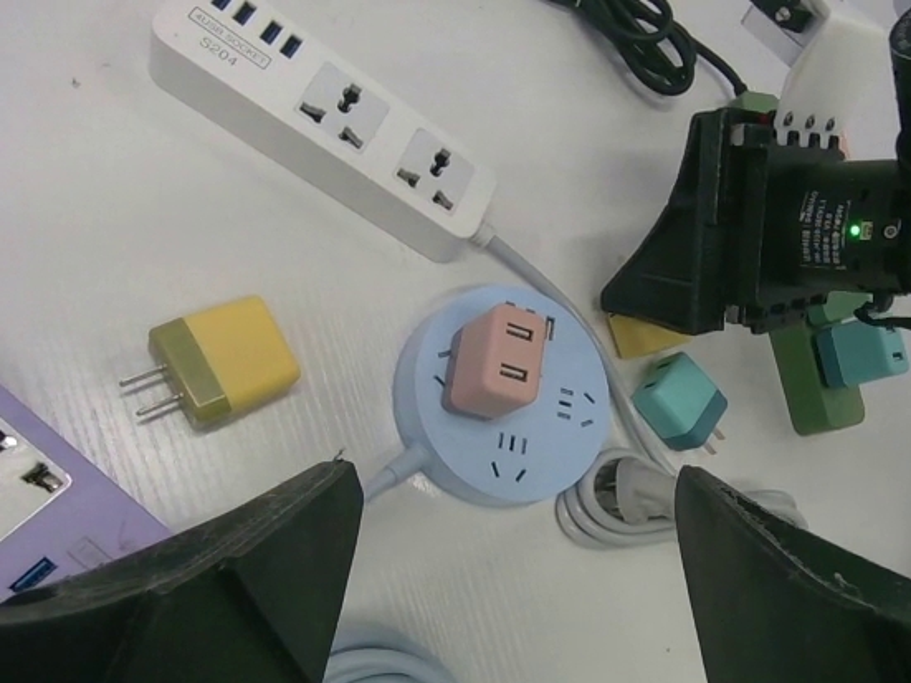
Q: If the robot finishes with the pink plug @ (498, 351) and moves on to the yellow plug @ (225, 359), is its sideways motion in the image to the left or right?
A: left
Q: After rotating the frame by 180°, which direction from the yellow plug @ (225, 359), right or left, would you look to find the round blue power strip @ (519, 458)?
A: left
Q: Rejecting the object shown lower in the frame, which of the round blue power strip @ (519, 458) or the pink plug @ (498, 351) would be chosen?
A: the pink plug
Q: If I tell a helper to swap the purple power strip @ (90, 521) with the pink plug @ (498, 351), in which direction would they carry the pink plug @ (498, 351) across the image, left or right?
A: left
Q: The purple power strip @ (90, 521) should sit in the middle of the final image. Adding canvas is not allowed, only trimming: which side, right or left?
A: right
